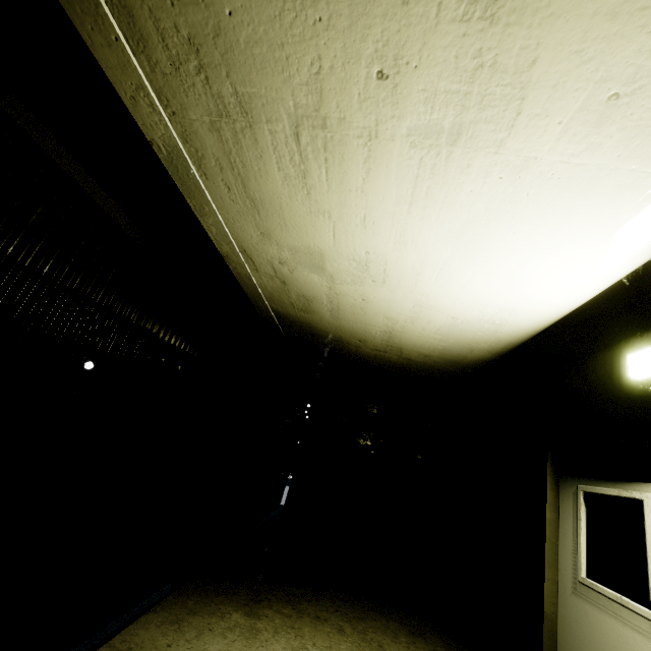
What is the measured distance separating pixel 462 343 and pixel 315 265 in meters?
2.25

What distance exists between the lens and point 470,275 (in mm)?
2891

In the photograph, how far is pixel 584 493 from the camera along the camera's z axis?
3.02 metres

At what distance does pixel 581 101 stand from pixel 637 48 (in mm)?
225

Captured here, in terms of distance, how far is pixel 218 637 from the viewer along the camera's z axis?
2.89 metres

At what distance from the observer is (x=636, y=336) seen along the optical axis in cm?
266

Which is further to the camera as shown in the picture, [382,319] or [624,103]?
[382,319]

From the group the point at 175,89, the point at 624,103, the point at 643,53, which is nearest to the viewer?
the point at 643,53

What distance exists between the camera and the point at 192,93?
6.47 feet

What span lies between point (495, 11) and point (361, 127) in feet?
2.51

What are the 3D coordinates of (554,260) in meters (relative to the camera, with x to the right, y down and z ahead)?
(1.73, -0.49, 2.45)

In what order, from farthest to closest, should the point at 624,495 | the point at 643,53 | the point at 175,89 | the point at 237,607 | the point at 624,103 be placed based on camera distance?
the point at 237,607, the point at 624,495, the point at 175,89, the point at 624,103, the point at 643,53

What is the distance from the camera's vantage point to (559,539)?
3191 mm

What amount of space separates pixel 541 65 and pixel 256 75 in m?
1.38

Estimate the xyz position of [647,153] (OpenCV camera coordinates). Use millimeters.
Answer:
(1590, -851, 1607)

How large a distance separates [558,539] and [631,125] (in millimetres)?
3587

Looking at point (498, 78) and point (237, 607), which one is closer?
point (498, 78)

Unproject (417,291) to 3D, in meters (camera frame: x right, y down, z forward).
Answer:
(0.96, -0.35, 3.38)

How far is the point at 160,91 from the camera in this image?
2.02 meters

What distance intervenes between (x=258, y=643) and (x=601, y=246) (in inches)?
170

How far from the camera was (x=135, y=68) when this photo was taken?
1.91 metres

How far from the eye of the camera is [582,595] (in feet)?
9.07
